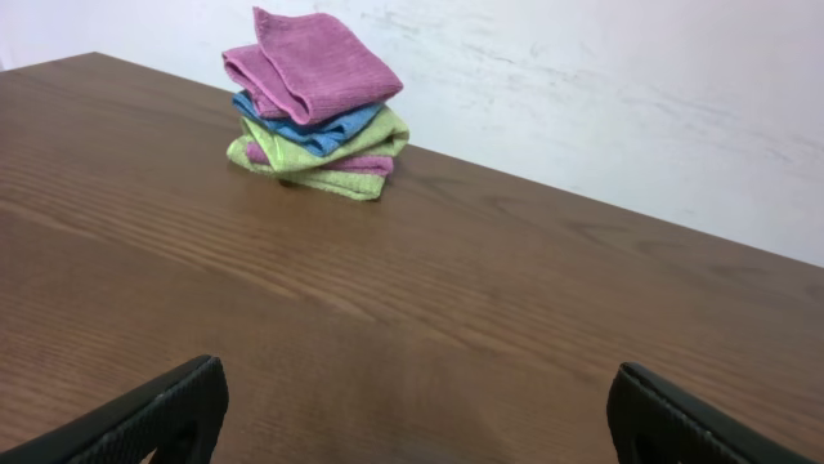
Prompt: For this frame, decide whether the end effector is aligned with the yellow-green cloth at (x=295, y=156) to within 2 inches.
Response: no

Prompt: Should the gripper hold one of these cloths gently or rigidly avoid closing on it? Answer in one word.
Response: Gently

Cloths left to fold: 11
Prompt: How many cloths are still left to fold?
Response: There are 11 cloths left to fold.

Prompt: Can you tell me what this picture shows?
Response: A pile of pink, blue and green cloths sits on a brown wood-grain table against a white wall, with two dark gripper fingers at the bottom edge.

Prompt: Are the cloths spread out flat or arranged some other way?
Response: Folded and stacked

Prompt: what's the side-to-side gap from the fingers to the bright blue cloth at (x=303, y=129)
I need it in inches.
Response: left 4.4

